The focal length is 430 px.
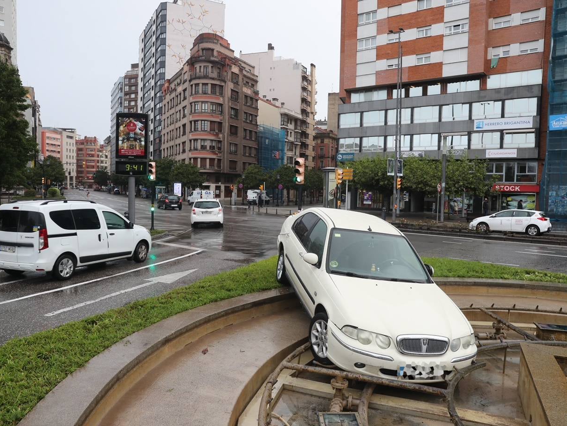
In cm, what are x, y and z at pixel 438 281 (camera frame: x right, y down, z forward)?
(306, 135, 846)

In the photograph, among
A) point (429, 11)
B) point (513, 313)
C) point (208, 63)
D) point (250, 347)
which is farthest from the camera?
point (208, 63)

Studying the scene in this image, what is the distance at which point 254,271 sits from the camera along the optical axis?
30.2ft

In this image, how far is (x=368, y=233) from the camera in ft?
20.3

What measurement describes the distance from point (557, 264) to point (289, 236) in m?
9.87

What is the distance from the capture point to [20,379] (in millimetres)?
3880

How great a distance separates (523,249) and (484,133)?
2831cm

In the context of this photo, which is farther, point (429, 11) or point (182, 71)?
point (182, 71)

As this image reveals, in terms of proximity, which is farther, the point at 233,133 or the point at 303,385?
the point at 233,133

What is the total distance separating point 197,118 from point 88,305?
7006 cm

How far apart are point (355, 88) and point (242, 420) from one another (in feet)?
161

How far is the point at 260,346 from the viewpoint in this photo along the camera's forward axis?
18.1ft

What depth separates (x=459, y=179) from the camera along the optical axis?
3430 cm

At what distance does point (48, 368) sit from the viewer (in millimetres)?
4142

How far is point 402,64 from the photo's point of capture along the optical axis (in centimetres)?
4643

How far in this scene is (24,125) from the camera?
23562 mm

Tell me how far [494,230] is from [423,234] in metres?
3.74

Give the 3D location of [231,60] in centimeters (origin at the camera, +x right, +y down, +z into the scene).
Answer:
(-943, -2739, 7707)

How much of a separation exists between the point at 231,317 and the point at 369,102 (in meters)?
45.9

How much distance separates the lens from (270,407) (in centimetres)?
388

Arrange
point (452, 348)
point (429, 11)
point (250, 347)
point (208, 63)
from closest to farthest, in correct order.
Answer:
point (452, 348), point (250, 347), point (429, 11), point (208, 63)

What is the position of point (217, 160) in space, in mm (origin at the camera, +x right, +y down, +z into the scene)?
(-11495, -9125, 75215)
